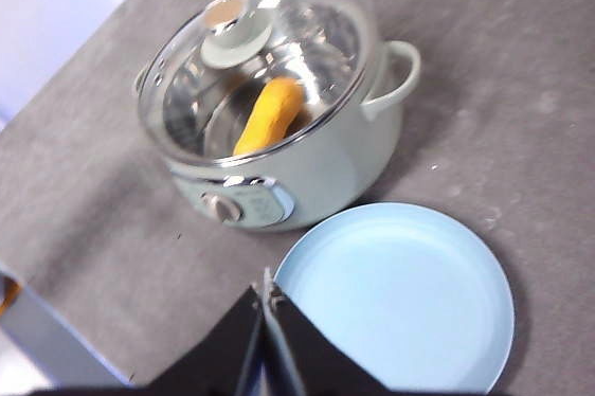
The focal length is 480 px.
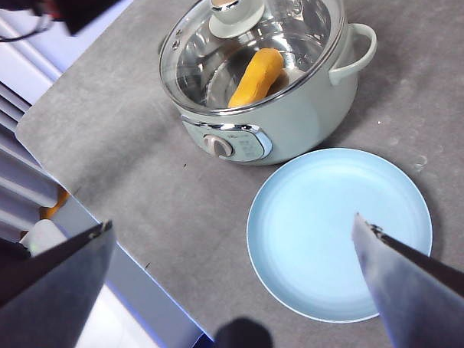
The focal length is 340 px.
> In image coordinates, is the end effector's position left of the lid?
yes
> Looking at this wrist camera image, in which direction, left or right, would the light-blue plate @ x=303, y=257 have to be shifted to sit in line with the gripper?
left
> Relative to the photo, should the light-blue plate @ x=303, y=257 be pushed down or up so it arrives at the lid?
up
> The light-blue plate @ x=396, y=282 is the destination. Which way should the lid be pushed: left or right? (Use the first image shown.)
right
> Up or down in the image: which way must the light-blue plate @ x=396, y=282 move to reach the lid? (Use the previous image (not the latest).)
up
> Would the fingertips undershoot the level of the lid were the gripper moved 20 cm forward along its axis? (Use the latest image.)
yes
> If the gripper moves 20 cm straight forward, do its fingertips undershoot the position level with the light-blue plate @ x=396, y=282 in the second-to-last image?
yes
